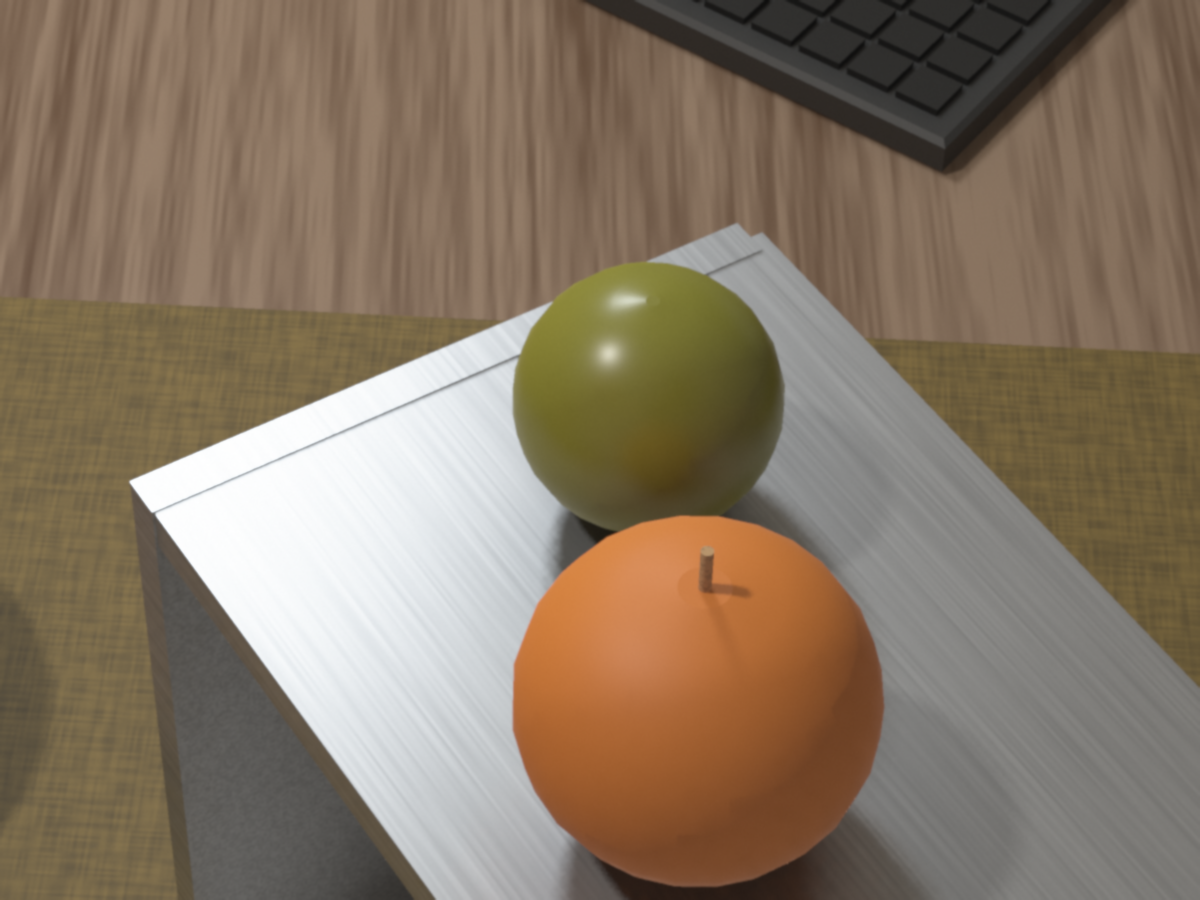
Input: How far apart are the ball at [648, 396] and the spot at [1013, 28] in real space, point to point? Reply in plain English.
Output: The segment joining the ball at [648, 396] and the spot at [1013, 28] has a length of 493 mm.
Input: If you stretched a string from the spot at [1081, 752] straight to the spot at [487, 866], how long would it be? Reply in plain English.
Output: The spot at [1081, 752] and the spot at [487, 866] are 122 mm apart.
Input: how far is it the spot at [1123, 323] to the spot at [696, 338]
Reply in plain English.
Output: Going straight from the spot at [1123, 323] to the spot at [696, 338] covers 409 mm.
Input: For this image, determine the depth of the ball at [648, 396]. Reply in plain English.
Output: The estimated depth of the ball at [648, 396] from the camera is 685 mm.
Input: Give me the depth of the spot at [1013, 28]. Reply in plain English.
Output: The camera's distance to the spot at [1013, 28] comes out to 1143 mm.
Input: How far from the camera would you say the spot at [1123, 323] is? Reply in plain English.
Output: By my estimate, the spot at [1123, 323] is 1072 mm from the camera.
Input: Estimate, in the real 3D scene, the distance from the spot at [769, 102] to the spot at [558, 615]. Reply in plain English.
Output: The spot at [769, 102] and the spot at [558, 615] sit about 527 mm from each other.
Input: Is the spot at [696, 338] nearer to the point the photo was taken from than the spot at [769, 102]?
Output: Yes.
